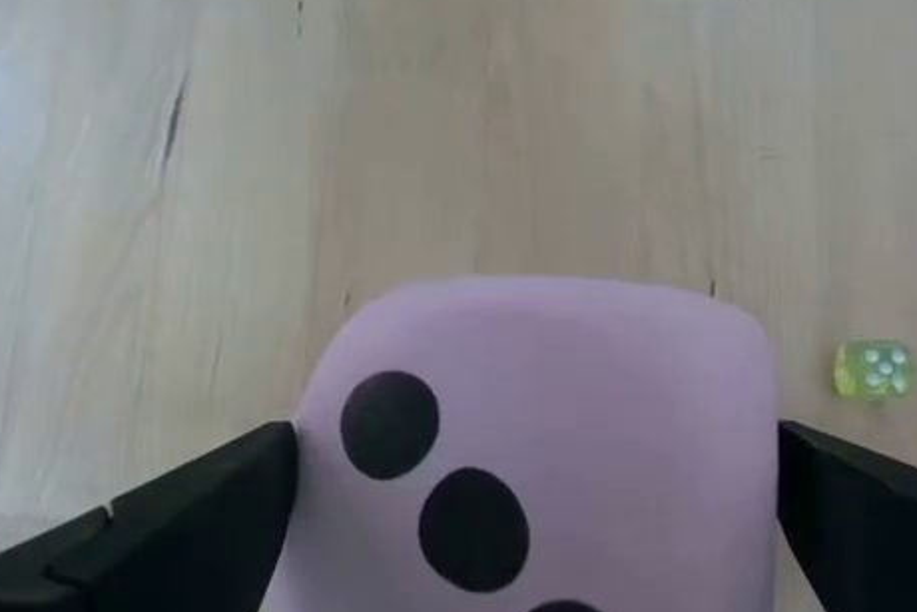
Query: If the image were displayed upside down on a monitor, which of the pink die at x=527, y=561 or the tiny green die at x=872, y=361 would a viewer see further up the screen?
Result: the pink die
Query: Counting pixel columns from the left edge, does the tiny green die at x=872, y=361 sit in a lower-numbered column than the pink die at x=527, y=561?
Result: no
Query: If the image were wrongly displayed as its mirror image, which way would one look from the pink die at x=527, y=561 to find the tiny green die at x=872, y=361, right or left?
Result: left
Query: If an ultrasonic sensor beside the lens pinged both, which echo would return first: the tiny green die at x=872, y=361 or the pink die at x=527, y=561?
Result: the pink die
Query: Would an on-camera flash light the pink die at x=527, y=561 less strongly than the tiny green die at x=872, y=361?
Result: no
